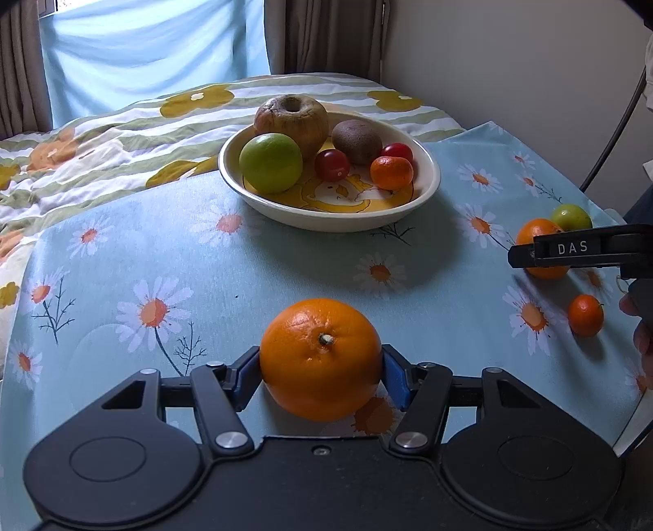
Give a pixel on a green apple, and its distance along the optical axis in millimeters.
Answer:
(571, 217), 220 millimeters

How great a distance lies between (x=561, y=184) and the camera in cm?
33.3

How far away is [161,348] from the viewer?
169 mm

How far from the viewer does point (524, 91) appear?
653mm

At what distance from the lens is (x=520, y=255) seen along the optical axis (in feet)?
0.631

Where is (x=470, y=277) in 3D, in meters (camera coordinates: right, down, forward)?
(0.117, -0.005, 0.219)

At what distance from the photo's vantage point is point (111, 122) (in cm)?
73.9

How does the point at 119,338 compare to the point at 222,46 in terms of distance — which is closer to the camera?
the point at 119,338

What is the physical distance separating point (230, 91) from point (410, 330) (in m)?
1.048

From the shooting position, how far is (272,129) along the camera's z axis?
0.243 meters

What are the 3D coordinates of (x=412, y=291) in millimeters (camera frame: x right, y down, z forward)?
(63, 6, 207)

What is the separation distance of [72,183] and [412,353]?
2.909 ft

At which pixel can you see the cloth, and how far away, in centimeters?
(163,241), 22.3 centimeters

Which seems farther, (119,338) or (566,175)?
(566,175)

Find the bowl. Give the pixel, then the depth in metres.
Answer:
[327, 219], 0.196 metres

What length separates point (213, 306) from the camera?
0.190 metres

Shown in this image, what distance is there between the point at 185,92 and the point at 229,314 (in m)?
1.112

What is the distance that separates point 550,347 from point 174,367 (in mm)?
264

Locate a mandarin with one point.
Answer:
[586,315]

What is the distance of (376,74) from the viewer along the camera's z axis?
1.245 m

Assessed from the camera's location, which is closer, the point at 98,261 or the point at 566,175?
the point at 98,261
